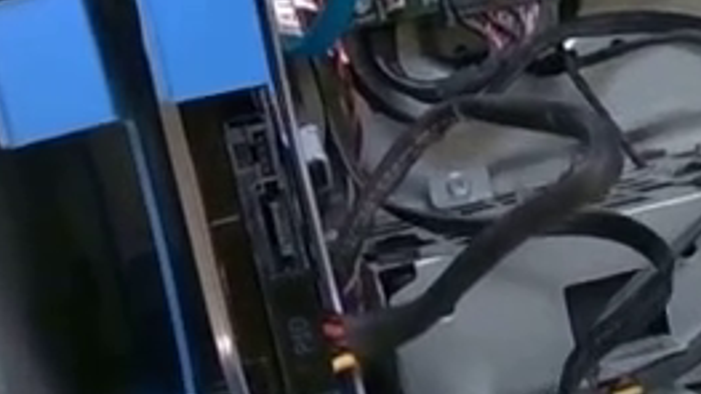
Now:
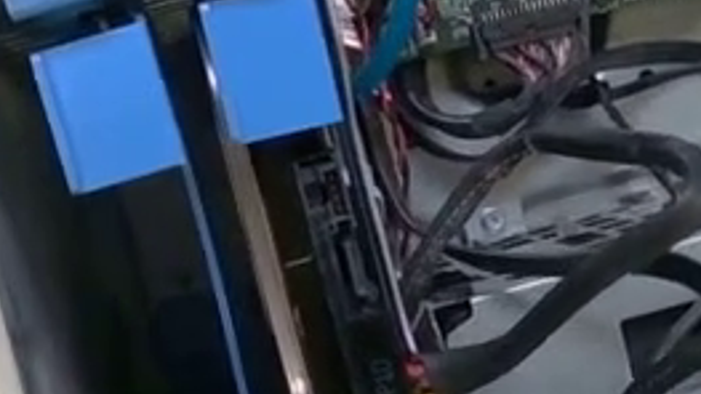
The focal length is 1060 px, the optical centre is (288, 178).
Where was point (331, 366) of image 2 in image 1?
[260, 323]
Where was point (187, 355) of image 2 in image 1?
[152, 311]
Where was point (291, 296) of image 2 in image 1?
[217, 254]
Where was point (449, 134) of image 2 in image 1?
[415, 99]
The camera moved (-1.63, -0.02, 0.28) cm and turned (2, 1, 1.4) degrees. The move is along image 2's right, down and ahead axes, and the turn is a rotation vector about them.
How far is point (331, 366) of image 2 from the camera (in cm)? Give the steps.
Same point in image 1: (260, 323)
Lens distortion: small
Without the rotation = (260, 323) rotated by (-2, -1, -1.4) degrees = (245, 362)
Disparity in x = 245 − 331 = -86 px
Pixels from centre = 245 − 288 = -43 px
Depth = (focal length × move right − pixels from centre × move ahead) / disparity = (1060 × (-1.63) − (-43) × 0.28) / (-86) = (-1727.8 − (-12.04)) / (-86) = -1715.76 / (-86) = 20.0 cm
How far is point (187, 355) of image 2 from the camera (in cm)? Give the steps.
Same point in image 1: (152, 311)
Lens distortion: small
Without the rotation = (152, 311) rotated by (-2, -1, -1.4) degrees = (136, 353)
Disparity in x = 136 − 187 = -51 px
Pixels from centre = 136 − 288 = -152 px
Depth = (focal length × move right − pixels from centre × move ahead) / disparity = (1060 × (-1.63) − (-152) × 0.28) / (-51) = (-1727.8 − (-42.56)) / (-51) = -1685.24 / (-51) = 33.0 cm
